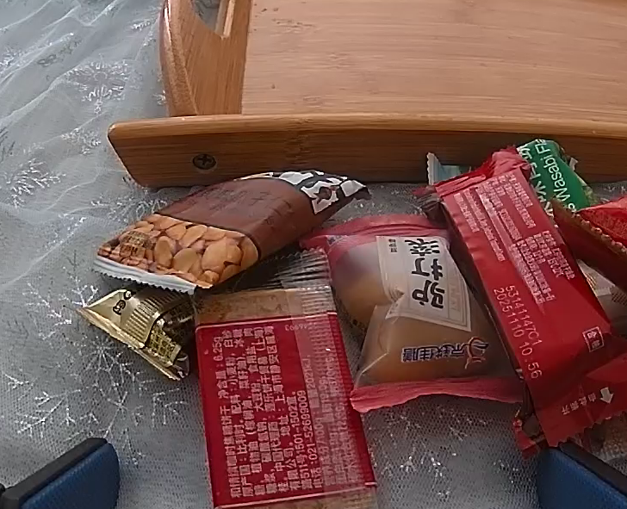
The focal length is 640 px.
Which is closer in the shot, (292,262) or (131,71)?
(292,262)

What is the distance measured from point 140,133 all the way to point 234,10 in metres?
0.134

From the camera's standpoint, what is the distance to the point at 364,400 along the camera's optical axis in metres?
0.140

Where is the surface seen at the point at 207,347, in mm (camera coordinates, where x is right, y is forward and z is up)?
(-25, 149, -22)

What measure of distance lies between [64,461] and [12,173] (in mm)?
146

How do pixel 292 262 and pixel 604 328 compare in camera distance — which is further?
pixel 292 262

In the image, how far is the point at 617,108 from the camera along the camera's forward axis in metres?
0.262

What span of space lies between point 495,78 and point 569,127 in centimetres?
7.2

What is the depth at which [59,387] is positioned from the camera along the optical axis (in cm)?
15.3

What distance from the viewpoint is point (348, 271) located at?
16.2 cm

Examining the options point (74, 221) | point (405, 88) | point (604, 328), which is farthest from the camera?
point (405, 88)

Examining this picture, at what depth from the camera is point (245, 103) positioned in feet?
0.822

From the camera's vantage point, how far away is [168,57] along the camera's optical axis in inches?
8.99

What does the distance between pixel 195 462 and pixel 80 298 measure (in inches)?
2.47

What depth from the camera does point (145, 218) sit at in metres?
0.187

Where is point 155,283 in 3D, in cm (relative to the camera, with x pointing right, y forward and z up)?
(-4.0, 16.1, -0.7)

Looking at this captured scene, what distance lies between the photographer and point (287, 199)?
0.174m

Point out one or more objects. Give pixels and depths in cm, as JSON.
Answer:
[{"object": "biscuit pack", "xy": [281, 405], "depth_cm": 14.2}, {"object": "snack wrappers", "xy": [518, 267], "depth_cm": 15.6}, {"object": "tray", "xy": [474, 43], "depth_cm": 30.0}]
